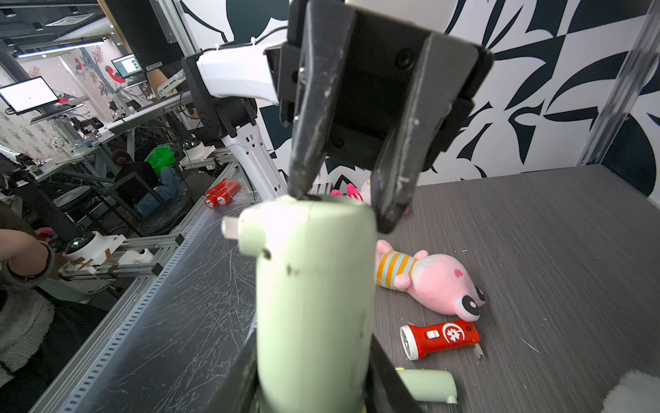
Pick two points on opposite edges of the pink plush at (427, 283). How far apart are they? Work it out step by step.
Real span ≈ 8.6 cm
Edge pixels: (422, 303), (436, 254)
Span in the image = √((436 − 422)² + (303 − 254)²) = 51 px
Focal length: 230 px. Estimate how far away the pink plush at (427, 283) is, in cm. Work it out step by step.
Distance from the camera = focal length × real span ÷ span in the image = 230 × 8.6 ÷ 51 = 38.8 cm
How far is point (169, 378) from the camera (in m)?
0.474
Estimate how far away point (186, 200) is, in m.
1.389
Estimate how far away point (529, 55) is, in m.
0.526
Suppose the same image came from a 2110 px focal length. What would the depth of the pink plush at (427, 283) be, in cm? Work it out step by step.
Distance from the camera = focal length × real span ÷ span in the image = 2110 × 8.6 ÷ 51 = 355.8 cm
